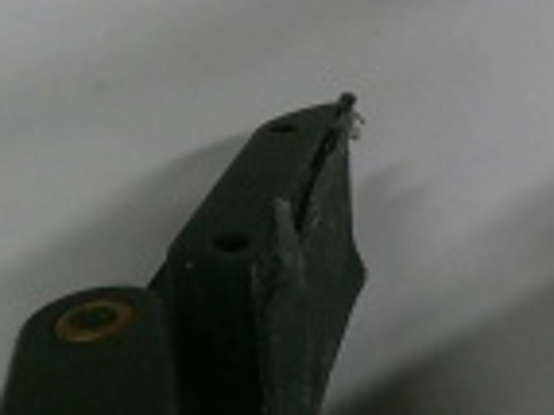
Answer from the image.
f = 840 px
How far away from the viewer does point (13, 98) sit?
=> about 12.1 cm
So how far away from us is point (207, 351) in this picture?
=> about 7.4 cm
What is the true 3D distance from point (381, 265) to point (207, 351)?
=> about 4.6 cm
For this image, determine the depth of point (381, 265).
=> about 11.6 cm
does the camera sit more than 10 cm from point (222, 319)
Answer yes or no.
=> no
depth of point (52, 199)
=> about 11.8 cm
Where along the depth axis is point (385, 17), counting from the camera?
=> about 12.6 cm
